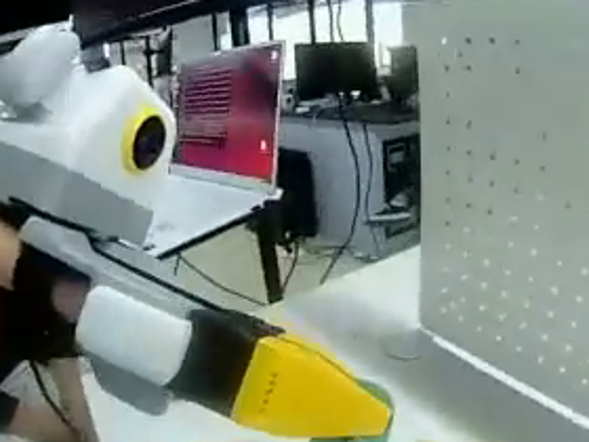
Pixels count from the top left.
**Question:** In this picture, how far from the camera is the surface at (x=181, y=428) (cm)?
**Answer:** 39.9 centimetres

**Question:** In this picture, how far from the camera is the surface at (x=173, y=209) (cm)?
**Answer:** 72.4 centimetres

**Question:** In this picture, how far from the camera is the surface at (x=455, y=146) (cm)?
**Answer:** 39.6 centimetres

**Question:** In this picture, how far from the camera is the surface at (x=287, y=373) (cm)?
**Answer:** 11.7 centimetres

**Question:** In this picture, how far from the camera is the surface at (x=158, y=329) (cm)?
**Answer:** 11.1 centimetres

